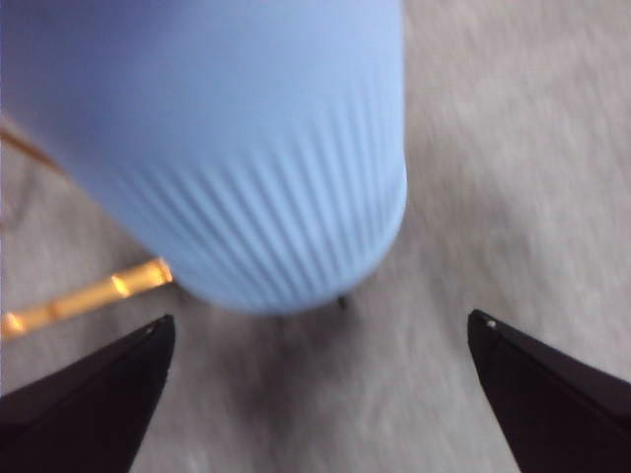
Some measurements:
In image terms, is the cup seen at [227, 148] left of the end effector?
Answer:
Yes.
